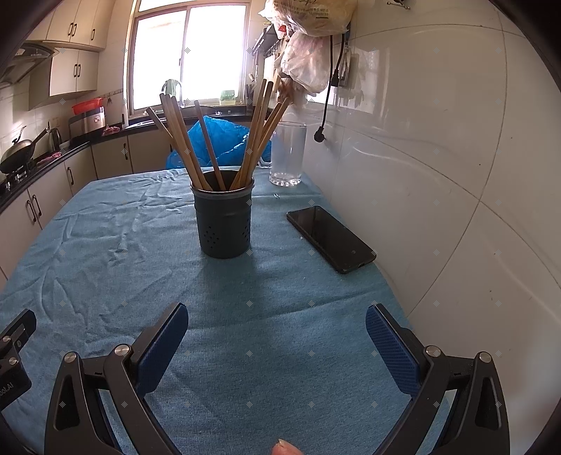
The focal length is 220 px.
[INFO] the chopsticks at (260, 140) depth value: 25.8 cm
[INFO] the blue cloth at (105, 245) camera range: 27.9 cm
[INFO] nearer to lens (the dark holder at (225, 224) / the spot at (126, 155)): the dark holder at (225, 224)
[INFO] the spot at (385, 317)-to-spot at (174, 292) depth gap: 14.3 cm
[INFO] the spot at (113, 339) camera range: 16.7 cm
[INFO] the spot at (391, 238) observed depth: 42.3 cm
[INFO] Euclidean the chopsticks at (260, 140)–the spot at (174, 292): 21.9 cm
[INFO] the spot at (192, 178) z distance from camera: 24.3 cm
